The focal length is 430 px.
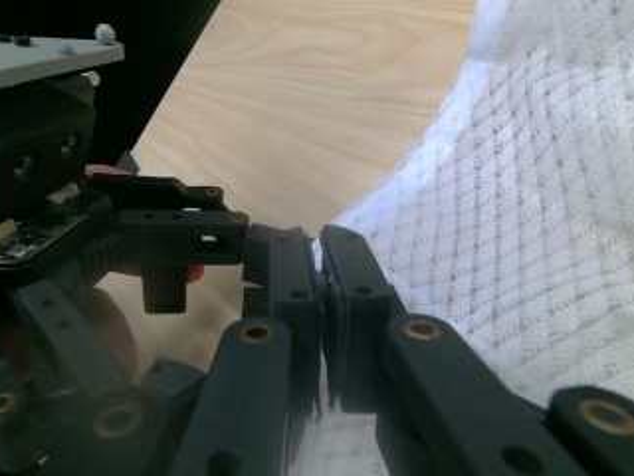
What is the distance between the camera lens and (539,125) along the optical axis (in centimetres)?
14.2

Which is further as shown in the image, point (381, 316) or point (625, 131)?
point (625, 131)

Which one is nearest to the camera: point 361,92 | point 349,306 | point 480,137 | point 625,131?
point 349,306

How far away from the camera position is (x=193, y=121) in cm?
32.5

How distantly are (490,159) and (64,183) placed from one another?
0.493 feet

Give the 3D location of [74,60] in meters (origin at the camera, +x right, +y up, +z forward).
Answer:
(-0.074, 0.054, 0.123)

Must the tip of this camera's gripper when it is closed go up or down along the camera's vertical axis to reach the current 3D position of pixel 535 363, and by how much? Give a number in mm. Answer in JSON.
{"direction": "down", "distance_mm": 29}

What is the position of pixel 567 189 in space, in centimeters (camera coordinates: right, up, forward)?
(7.4, 1.5, 13.6)

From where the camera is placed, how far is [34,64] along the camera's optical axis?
0.111m

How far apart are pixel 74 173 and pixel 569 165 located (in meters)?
0.161

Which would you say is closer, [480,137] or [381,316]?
[381,316]

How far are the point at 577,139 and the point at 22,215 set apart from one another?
0.575 feet

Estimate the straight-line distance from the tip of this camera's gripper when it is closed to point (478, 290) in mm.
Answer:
64

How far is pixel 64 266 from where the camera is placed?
131 millimetres

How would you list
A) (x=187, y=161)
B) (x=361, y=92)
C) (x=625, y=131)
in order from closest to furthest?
(x=625, y=131) < (x=361, y=92) < (x=187, y=161)

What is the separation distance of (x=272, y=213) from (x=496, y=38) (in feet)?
0.406

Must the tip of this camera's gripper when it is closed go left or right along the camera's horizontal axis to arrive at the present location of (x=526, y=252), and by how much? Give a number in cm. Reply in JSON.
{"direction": "right", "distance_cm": 6.7}

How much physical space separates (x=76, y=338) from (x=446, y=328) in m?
0.077

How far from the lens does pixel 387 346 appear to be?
0.227ft

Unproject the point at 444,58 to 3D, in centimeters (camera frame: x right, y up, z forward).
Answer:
(5.4, 7.6, 18.9)

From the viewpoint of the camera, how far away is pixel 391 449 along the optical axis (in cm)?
7.2

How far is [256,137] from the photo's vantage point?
0.258 meters

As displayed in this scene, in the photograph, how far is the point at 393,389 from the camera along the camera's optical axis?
7.2 cm

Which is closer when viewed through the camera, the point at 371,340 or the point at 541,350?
the point at 371,340

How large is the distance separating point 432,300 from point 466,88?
7.8 centimetres

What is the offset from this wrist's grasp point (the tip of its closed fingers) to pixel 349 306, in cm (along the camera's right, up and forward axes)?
(0.8, -0.5, -3.8)

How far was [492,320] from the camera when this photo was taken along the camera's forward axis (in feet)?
0.453
